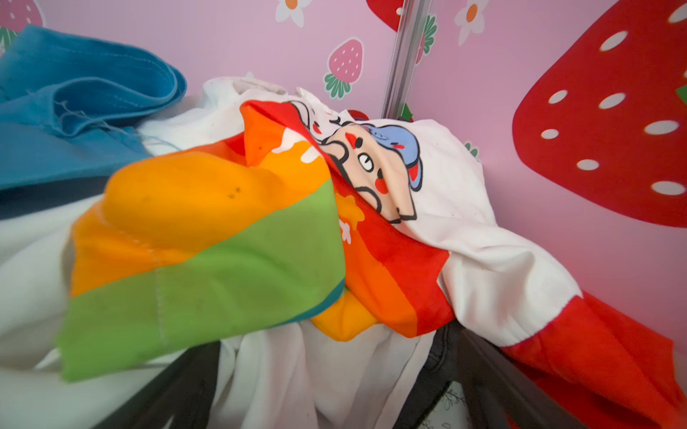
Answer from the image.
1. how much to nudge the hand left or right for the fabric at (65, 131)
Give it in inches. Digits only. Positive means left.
5.3
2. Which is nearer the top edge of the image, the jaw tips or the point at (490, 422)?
the jaw tips
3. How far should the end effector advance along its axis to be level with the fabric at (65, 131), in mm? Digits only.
63
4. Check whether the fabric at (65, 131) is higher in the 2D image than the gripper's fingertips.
yes
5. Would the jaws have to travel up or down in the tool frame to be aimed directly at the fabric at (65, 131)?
up
